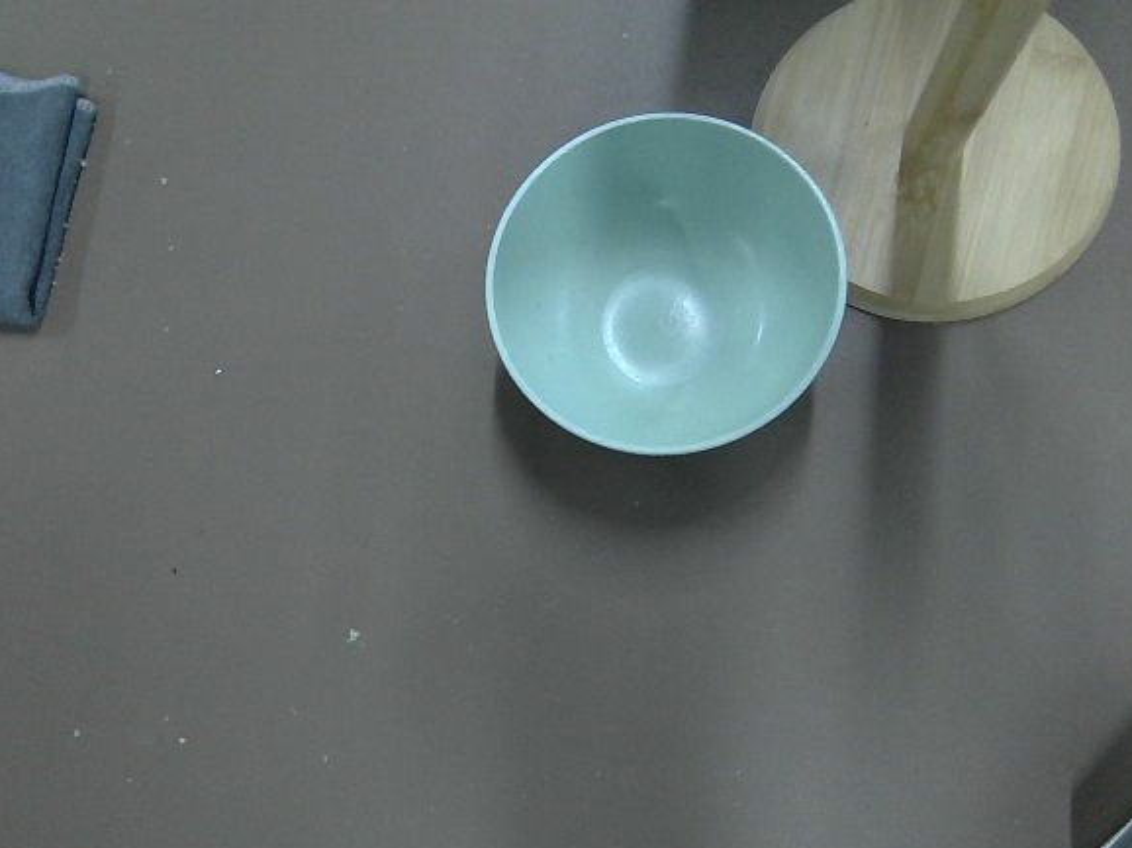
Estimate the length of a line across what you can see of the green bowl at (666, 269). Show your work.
Real size ≈ 13.4 cm
Edge pixels: (486, 283), (845, 283)
Apparent size = 845 - 486 = 359 px
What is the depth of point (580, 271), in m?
0.383
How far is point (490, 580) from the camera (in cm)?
38.8
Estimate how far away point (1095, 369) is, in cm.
36.9
